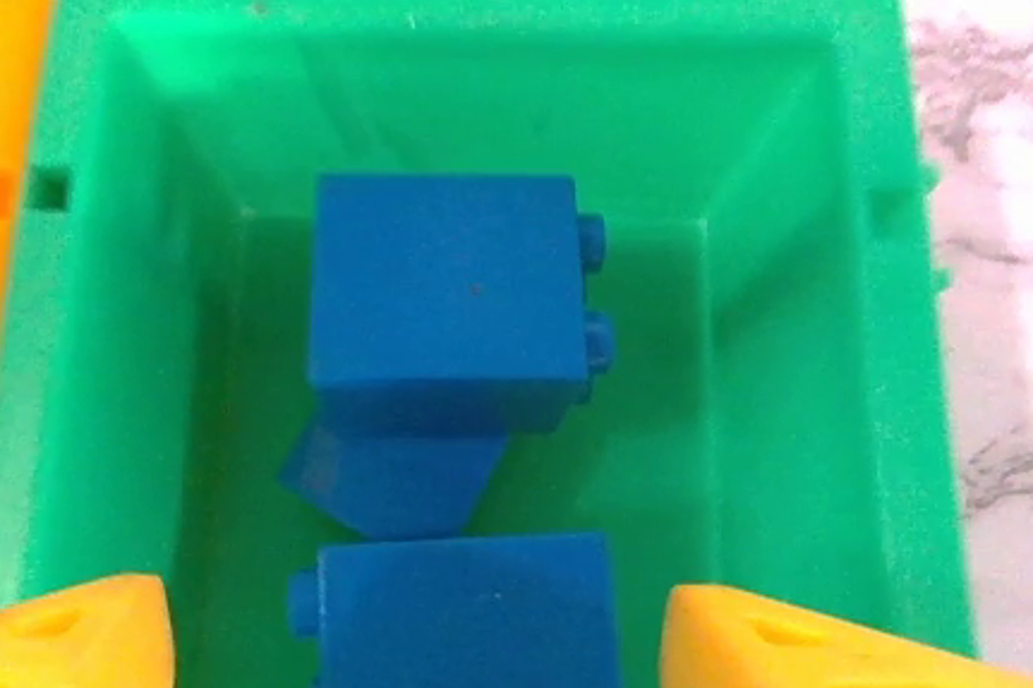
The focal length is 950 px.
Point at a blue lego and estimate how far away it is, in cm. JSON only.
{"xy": [473, 667], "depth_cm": 11.9}
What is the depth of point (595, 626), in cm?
12.0
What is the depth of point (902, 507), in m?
0.111
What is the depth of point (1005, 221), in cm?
19.7
